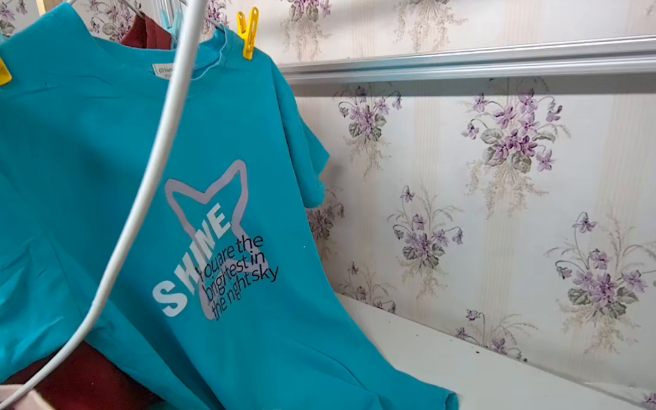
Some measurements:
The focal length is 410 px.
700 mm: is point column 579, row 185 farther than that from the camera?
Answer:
no
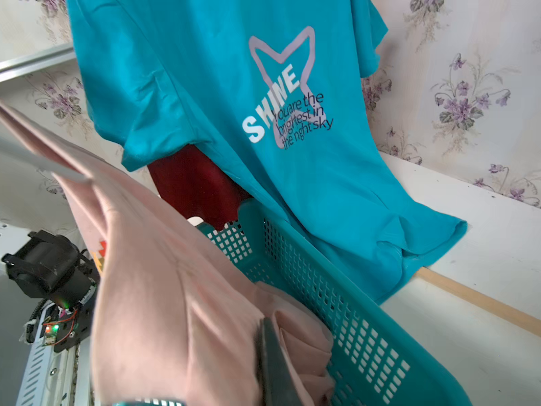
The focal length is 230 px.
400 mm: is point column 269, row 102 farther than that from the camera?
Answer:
no
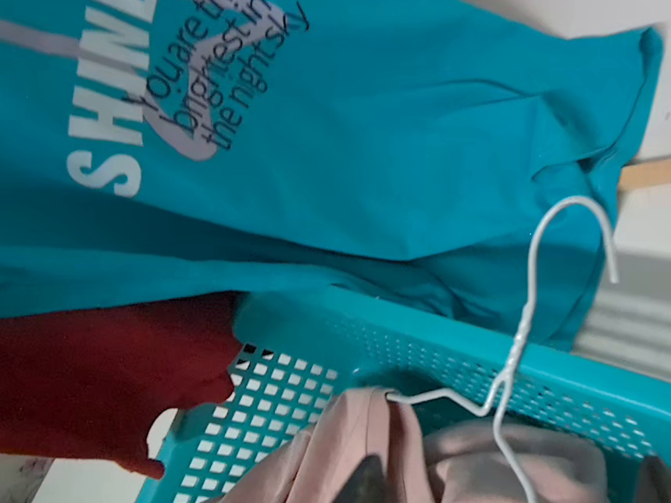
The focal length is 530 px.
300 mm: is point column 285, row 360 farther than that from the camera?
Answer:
yes
